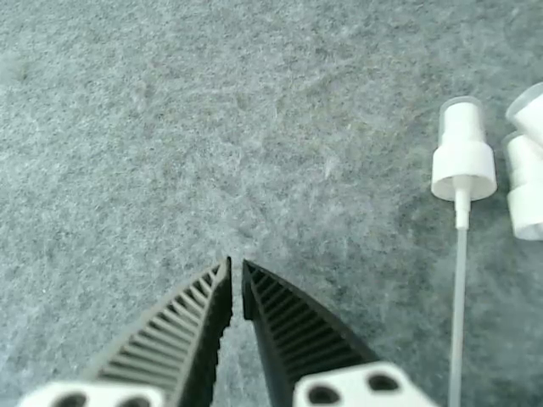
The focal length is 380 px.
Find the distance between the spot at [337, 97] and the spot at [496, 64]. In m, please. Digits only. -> 0.076
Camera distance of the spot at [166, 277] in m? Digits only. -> 0.180
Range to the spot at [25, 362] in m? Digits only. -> 0.181
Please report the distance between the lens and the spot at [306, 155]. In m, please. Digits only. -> 0.188
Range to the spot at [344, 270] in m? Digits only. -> 0.162
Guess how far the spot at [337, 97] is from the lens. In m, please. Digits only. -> 0.197
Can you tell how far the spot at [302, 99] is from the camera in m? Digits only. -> 0.202
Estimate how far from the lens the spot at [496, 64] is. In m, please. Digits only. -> 0.183
